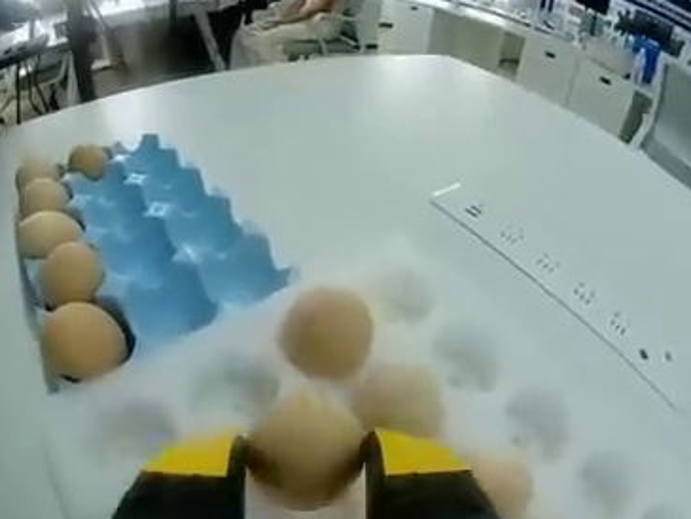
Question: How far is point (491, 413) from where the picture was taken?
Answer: Approximately 6.6 in.

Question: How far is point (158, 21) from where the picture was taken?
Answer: Approximately 60.1 in.

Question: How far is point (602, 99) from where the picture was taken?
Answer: Approximately 71.9 in.

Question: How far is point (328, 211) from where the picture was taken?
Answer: Approximately 12.7 in.

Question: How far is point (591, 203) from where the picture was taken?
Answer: Approximately 16.0 in.

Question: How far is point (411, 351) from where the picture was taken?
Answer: Approximately 7.5 in.

